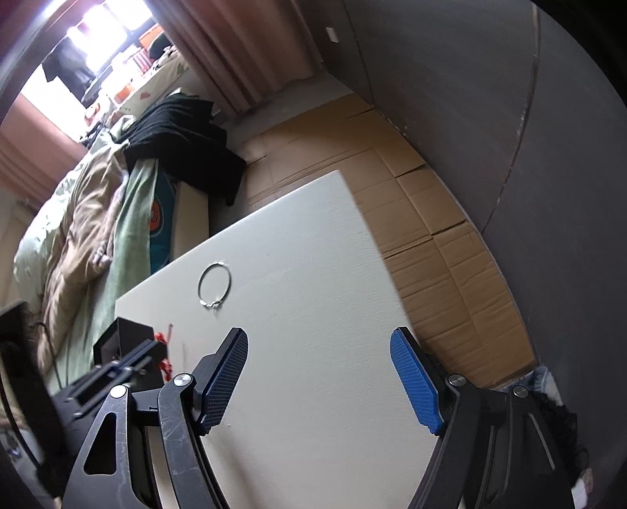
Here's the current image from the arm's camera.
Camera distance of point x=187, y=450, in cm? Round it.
~4 cm
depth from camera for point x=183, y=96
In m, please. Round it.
~0.82 m
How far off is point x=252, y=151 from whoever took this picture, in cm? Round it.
~109 cm
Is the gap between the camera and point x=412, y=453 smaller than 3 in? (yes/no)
No
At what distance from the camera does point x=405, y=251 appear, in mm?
~643 mm
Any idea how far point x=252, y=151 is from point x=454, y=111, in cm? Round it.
~97 cm
